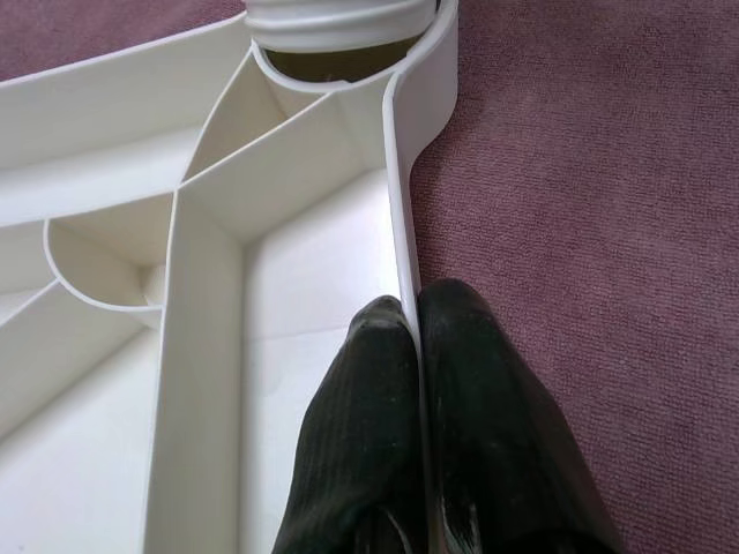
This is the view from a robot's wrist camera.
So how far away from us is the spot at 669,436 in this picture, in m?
The camera is 0.097 m from the spot at 669,436.
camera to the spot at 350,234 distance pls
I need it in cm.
It's about 14.4 cm away.
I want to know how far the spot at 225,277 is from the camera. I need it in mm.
Approximately 144 mm.
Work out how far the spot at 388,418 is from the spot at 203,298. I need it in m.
approx 0.089 m
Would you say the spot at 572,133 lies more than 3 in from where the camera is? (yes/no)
Yes.
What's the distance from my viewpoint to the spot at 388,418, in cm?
Depth: 6.0 cm.
